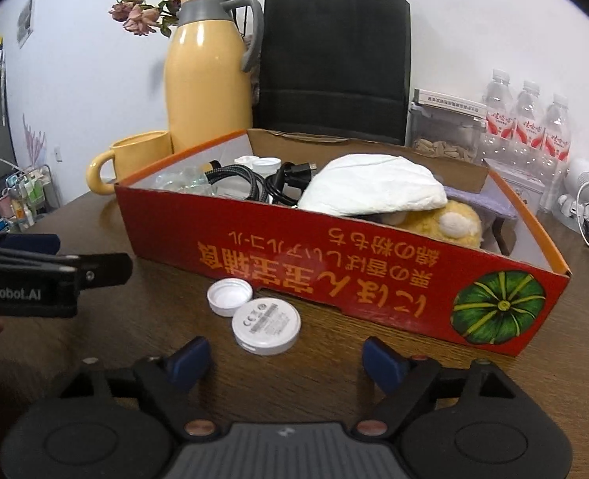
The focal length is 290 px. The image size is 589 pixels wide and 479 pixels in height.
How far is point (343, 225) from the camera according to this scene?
0.146m

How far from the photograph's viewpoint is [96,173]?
1.102 ft

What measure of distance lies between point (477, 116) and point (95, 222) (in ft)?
1.688

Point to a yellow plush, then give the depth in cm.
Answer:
[440,225], 19.5 cm

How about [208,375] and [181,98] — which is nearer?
[208,375]

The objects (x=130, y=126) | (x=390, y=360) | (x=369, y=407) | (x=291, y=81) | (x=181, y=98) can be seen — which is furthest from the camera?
(x=130, y=126)

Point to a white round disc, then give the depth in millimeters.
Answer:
(266,326), 162 millimeters

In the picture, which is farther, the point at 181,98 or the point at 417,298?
the point at 181,98

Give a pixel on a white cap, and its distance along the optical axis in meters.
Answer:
(230, 297), 0.184 meters

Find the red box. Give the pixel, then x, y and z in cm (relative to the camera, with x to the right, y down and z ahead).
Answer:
(366, 272), at (3.9, 1.8, 15.7)

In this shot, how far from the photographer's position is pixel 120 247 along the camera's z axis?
0.834 feet

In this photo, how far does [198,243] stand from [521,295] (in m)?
0.205

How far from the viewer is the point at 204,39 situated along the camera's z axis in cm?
33.5

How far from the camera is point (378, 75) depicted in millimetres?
381

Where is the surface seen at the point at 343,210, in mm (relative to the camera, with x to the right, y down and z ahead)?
(32, -20, 192)

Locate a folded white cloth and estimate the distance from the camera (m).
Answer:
[373, 190], 0.200 m

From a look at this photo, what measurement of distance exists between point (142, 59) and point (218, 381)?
91.7 centimetres

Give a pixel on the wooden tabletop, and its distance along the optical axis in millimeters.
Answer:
(90,323), 166 millimeters

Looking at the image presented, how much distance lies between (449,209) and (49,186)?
1.868 m

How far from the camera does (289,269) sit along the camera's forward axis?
176 mm

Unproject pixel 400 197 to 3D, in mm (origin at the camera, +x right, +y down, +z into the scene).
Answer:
(73, -30, 192)

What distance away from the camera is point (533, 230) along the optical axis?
16.1 cm

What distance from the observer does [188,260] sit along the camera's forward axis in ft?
0.686
